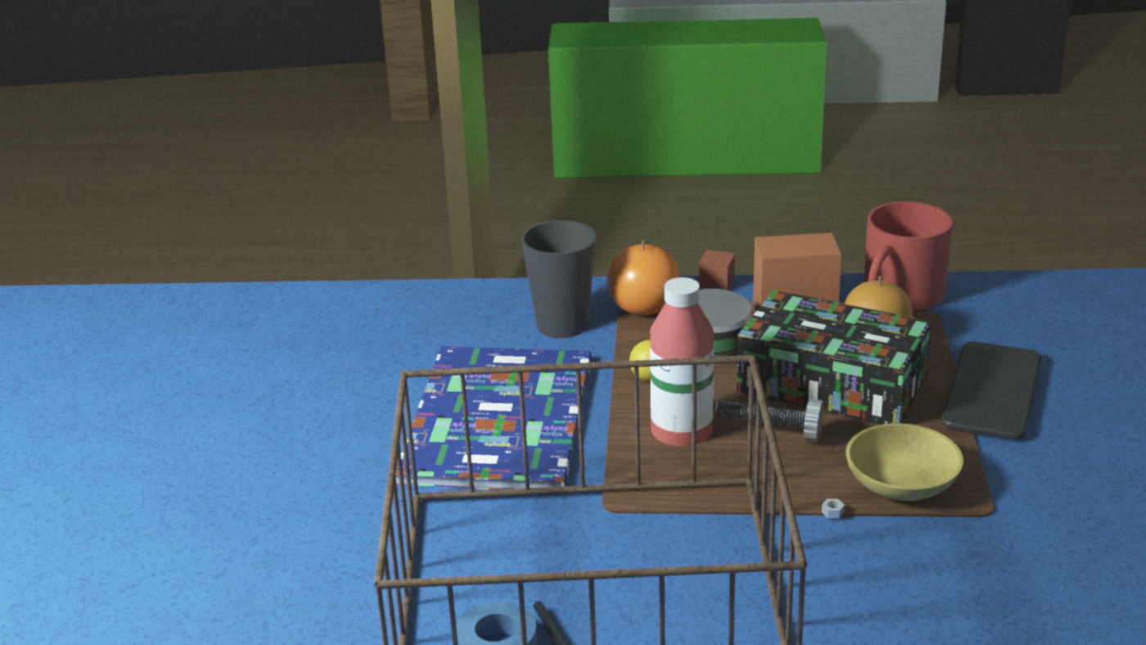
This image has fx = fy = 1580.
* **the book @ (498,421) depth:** 1.45 m
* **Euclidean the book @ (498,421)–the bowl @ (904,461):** 0.37 m
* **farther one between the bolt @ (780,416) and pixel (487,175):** pixel (487,175)
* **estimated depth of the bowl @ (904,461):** 1.38 m
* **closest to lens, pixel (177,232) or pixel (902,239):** pixel (902,239)
